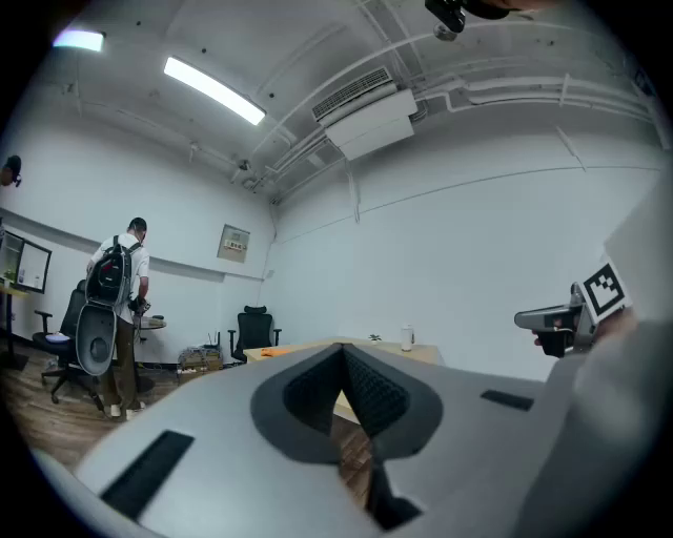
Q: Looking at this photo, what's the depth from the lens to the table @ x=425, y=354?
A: 90 cm
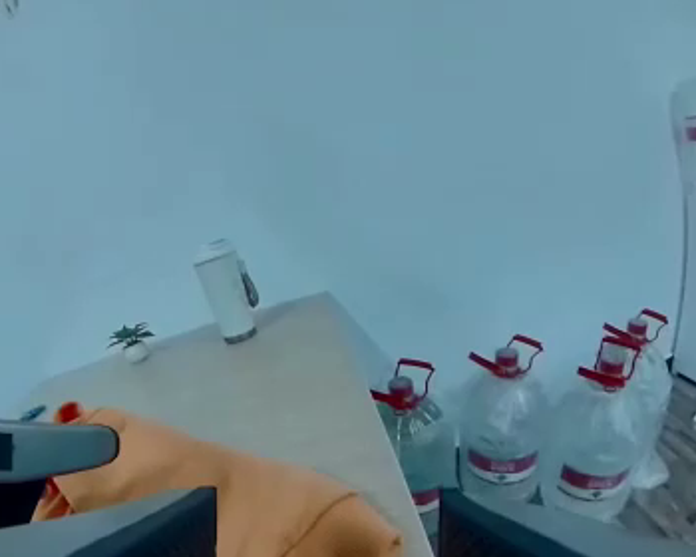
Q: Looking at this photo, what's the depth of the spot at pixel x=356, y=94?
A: 75 cm
